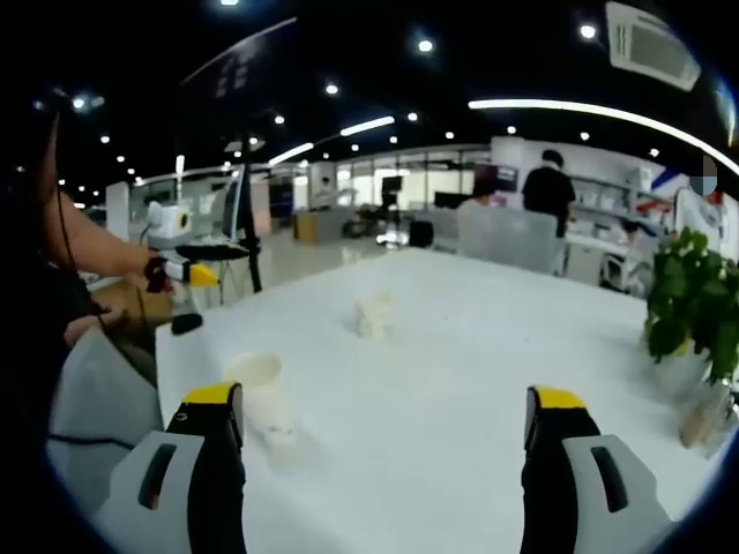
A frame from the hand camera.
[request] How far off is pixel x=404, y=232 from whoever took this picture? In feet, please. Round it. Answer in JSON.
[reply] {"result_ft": 17}
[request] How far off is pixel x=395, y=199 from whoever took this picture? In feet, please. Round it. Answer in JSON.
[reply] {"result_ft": 16}
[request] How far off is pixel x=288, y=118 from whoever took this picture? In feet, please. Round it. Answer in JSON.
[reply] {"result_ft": 12}
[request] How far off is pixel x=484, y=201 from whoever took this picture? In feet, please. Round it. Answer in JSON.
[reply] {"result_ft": 8}
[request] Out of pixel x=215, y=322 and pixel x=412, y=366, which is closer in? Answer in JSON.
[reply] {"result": "pixel x=412, y=366"}
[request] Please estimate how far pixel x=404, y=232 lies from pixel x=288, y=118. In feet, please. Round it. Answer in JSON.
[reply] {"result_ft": 11}
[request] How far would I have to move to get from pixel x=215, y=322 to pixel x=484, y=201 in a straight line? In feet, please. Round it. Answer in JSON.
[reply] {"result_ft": 9}
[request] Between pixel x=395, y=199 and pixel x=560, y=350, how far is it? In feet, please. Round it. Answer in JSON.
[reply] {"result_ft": 16}
